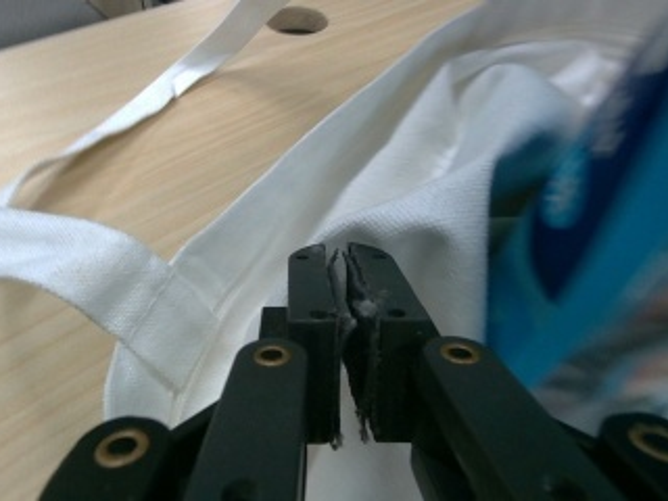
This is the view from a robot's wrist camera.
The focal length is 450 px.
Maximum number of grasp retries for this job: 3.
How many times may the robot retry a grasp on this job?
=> 3 retries
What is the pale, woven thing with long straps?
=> It is a white fabric bag.
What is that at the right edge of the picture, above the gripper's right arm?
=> A blurry blue package
Which has more distance from the camera: the white cloth at (401,176) or the spot at (418,205)?
=> The white cloth at (401,176).
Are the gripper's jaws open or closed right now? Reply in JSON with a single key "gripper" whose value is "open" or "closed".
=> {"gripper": "closed"}
